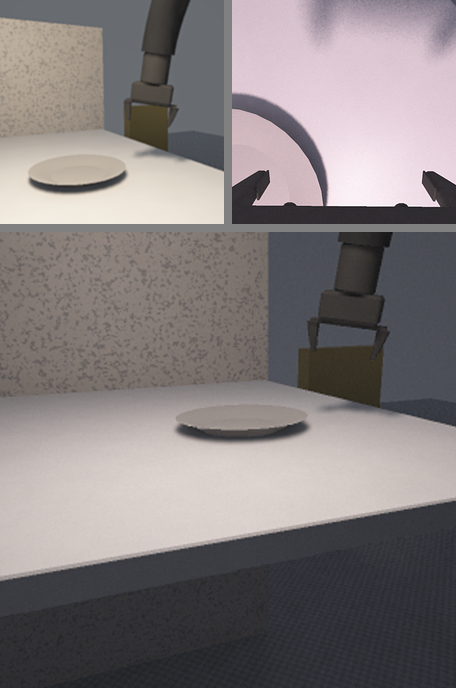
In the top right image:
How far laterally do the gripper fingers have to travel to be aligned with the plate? left: 0.113 m
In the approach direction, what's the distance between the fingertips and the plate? 0.118 m
